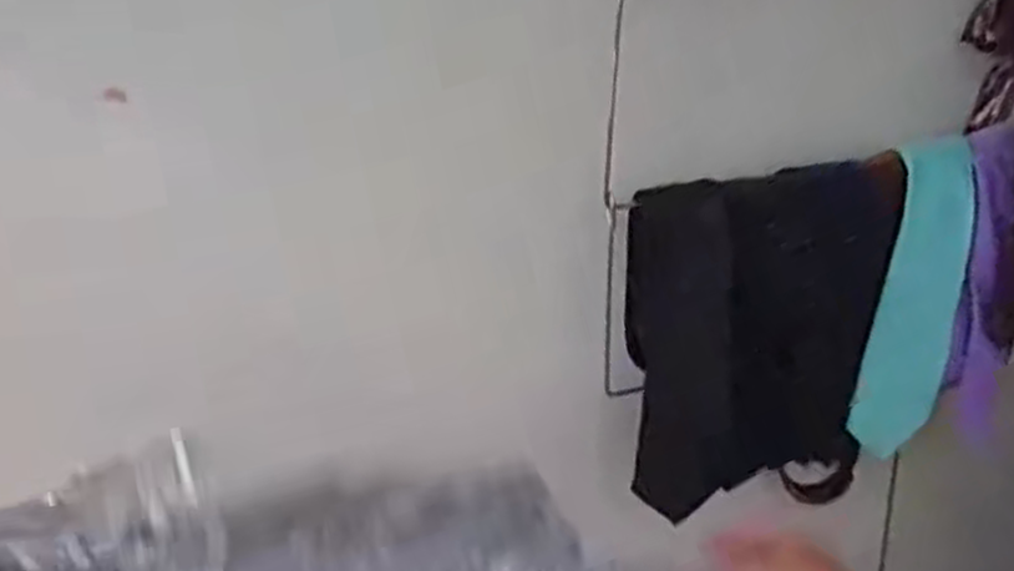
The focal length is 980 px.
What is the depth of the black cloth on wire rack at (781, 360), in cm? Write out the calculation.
Edge pixels: (809, 164), (809, 504)
Physical size ≈ 26.6 cm
Size in the image = 504 − 164 = 340 px
Distance from the camera = focal length × physical size / size in the image = 980 × 26.6 / 340 = 76.7 cm
